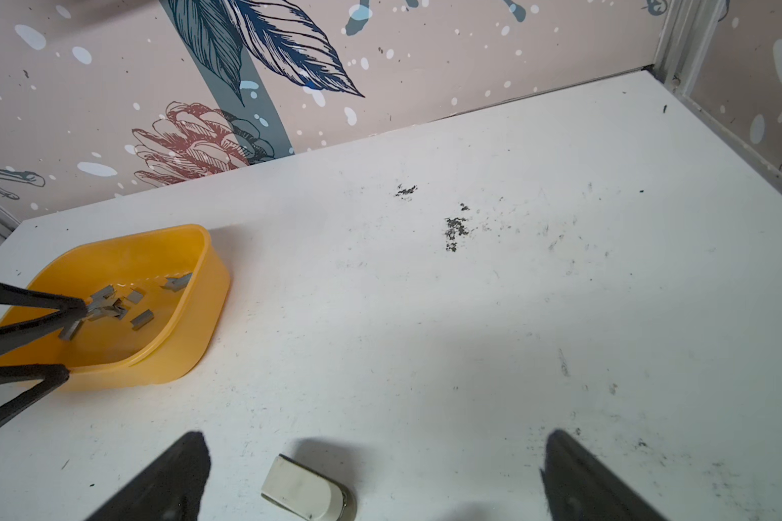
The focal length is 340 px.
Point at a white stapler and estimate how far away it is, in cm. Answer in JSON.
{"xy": [309, 495], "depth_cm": 21.7}
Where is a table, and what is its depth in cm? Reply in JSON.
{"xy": [521, 322], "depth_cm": 29.0}
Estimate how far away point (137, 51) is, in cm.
48.8
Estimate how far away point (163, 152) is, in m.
0.60
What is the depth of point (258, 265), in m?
0.42
